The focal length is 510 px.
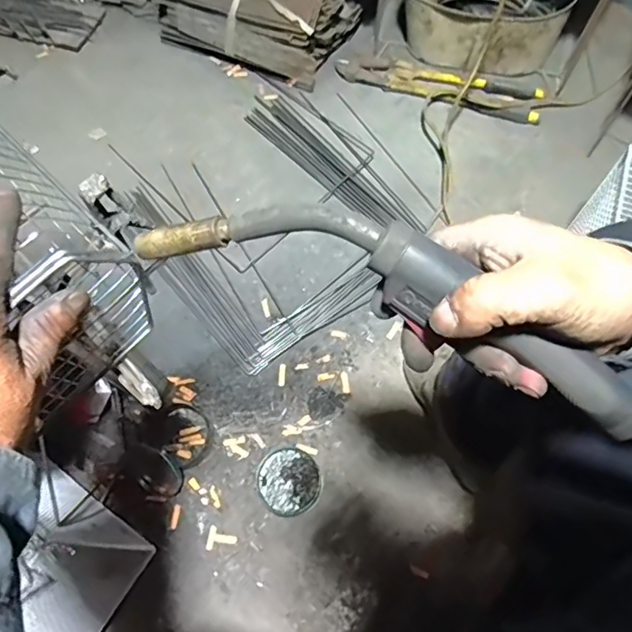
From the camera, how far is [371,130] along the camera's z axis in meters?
1.035

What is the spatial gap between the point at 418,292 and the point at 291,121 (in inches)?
35.11

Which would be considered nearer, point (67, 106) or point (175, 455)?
point (175, 455)

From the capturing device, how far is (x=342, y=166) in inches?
39.77

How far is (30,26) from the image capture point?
109.7 cm

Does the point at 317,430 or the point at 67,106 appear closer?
the point at 317,430

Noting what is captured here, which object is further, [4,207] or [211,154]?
[211,154]

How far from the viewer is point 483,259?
0.832 ft

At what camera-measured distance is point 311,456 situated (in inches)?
31.59

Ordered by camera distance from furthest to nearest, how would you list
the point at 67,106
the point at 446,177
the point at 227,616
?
the point at 67,106 → the point at 446,177 → the point at 227,616

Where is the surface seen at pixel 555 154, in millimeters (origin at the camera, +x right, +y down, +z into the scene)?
(473, -319, 1015)

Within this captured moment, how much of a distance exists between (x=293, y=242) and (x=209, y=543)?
1.727ft

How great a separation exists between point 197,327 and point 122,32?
28.56 inches

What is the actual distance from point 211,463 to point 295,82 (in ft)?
2.547

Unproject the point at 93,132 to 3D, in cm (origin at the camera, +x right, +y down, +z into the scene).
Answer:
(-45.6, -37.6, 105.3)

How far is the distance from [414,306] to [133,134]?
972 millimetres

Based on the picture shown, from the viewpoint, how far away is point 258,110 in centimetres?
105.8

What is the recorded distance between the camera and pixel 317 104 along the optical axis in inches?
41.68

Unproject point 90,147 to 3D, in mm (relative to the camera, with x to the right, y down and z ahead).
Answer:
(-457, -342, 1045)

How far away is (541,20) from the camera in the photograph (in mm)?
906

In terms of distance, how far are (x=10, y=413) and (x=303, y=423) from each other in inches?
24.56

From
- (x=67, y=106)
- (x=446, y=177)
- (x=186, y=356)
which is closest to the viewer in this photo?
(x=186, y=356)

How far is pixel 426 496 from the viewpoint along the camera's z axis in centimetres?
77.9
